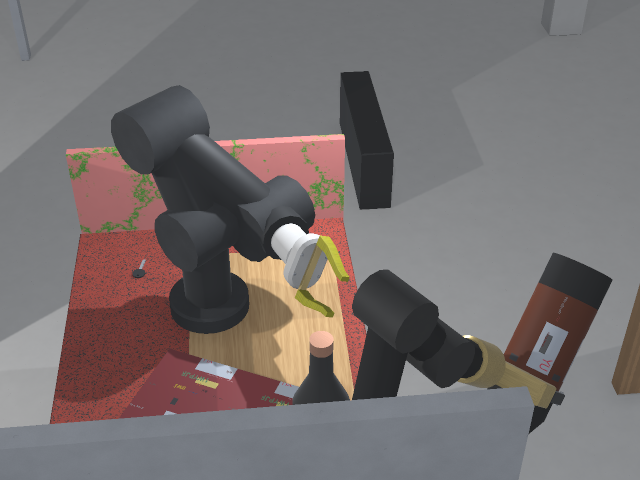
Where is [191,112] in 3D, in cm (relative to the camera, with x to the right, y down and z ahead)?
(-20.1, -19.9, 143.4)

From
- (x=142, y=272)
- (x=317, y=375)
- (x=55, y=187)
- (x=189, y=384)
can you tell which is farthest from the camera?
(x=55, y=187)

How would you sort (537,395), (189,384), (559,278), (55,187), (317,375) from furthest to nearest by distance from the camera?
(55,187), (189,384), (317,375), (559,278), (537,395)

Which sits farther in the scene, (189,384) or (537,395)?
(189,384)

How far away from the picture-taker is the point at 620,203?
3317 mm

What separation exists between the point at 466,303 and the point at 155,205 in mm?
1347

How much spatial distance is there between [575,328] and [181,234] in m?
0.654

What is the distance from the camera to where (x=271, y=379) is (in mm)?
1456

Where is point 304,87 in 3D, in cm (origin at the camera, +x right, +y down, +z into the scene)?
(-6.7, -66.1, 398.2)

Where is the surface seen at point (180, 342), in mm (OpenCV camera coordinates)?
(-237, 174, 1557)

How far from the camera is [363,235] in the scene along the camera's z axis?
3170 millimetres

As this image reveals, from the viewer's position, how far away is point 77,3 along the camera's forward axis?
4.659 m

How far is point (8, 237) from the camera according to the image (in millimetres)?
3160

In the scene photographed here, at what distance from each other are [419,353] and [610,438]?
5.935ft

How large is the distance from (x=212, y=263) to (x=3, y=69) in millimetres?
2988

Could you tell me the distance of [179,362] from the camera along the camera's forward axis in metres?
1.485

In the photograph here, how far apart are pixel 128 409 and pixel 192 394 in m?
0.100

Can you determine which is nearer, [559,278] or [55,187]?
[559,278]

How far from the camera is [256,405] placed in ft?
4.638

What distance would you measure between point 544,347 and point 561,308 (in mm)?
49

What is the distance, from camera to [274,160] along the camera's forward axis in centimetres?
180.6

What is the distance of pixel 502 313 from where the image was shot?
2862mm

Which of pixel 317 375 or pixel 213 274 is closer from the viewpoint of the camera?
pixel 317 375
